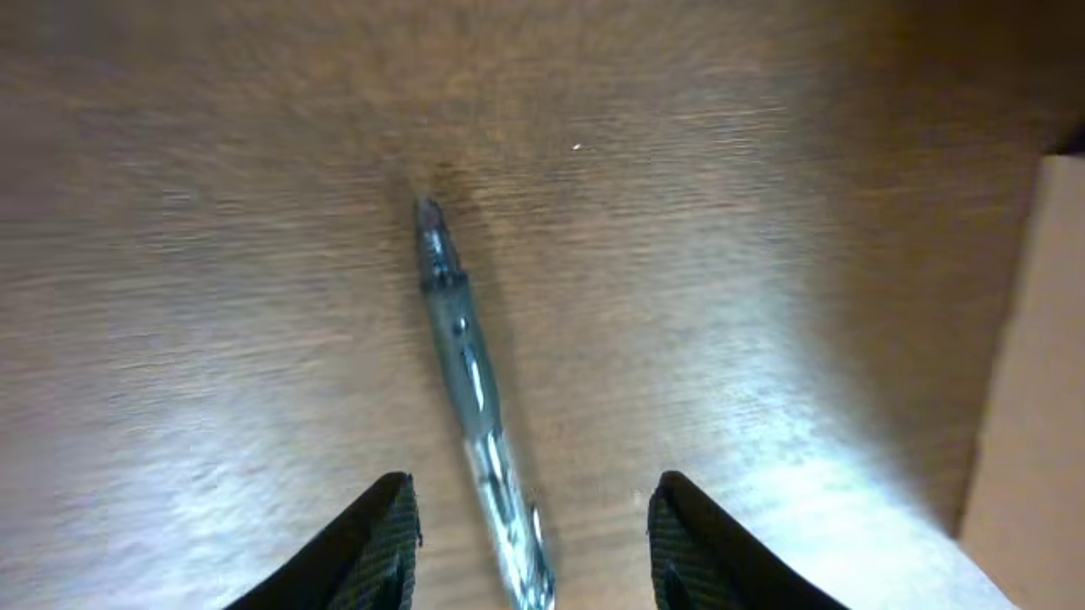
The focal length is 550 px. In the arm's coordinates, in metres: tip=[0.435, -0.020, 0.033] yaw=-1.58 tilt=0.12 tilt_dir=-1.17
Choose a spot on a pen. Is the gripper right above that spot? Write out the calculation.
Pen: pixel (461, 366)
Going straight down, the gripper lands at: (521, 370)
Gap right in the picture ~ -0.014 m
Gap up in the picture ~ 0.005 m
Picture right, in the arm's axes = (cos(yaw), sin(yaw)) = (cos(-1.58), sin(-1.58)) = (-0.009, -1.000)
Picture up, in the arm's axes = (-sin(yaw), cos(yaw)) = (1.000, -0.009)
Move = gap right * picture right + gap up * picture up = -0.014 * (-0.009, -1.000) + 0.005 * (1.000, -0.009) = (0.005, 0.014) m
New position = tip + move = (0.435, -0.020) + (0.005, 0.014) = (0.440, -0.006) m
Distance to move = sqrt(0.005**2 + 0.014**2) = 0.015 m
Lined up (within 0.02 m)? 0.015 < 0.02, so yes
